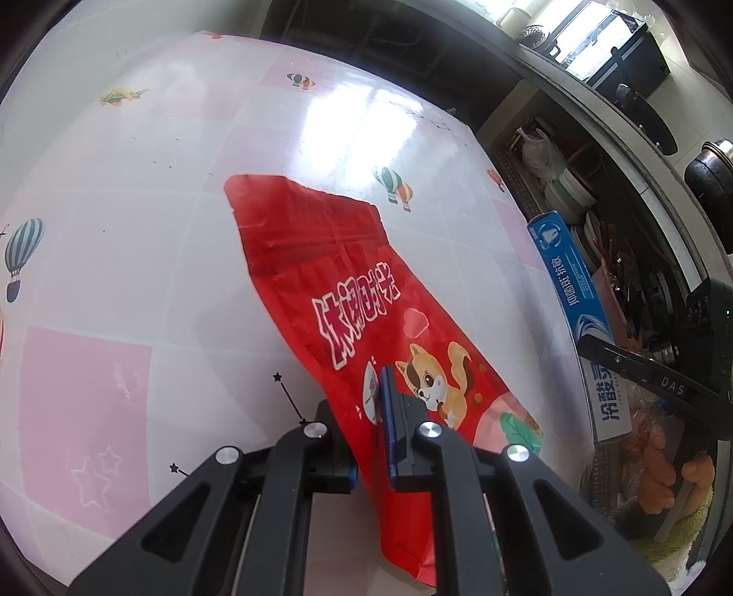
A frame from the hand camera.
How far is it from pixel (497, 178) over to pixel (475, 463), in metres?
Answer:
~0.423 metres
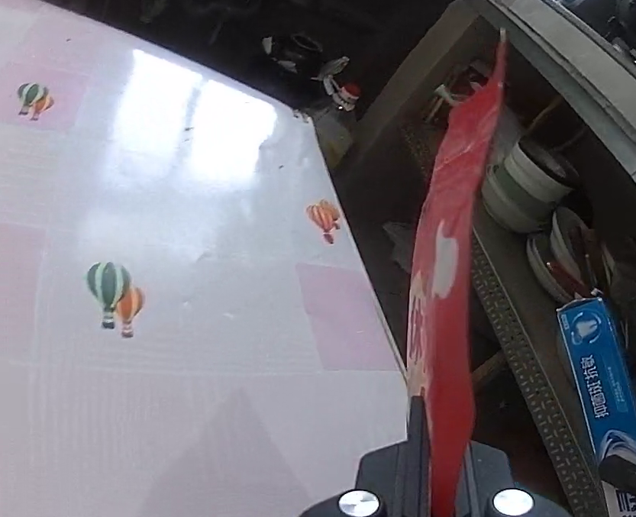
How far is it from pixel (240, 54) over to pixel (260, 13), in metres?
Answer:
~0.175 metres
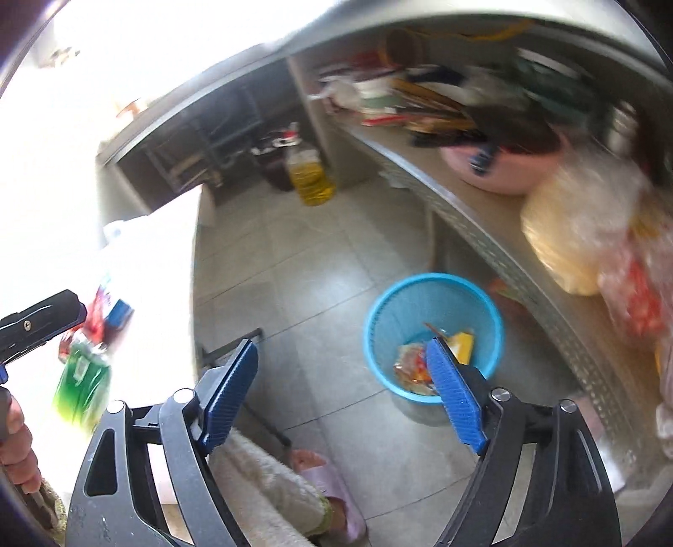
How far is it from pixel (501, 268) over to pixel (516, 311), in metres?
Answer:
~0.270 metres
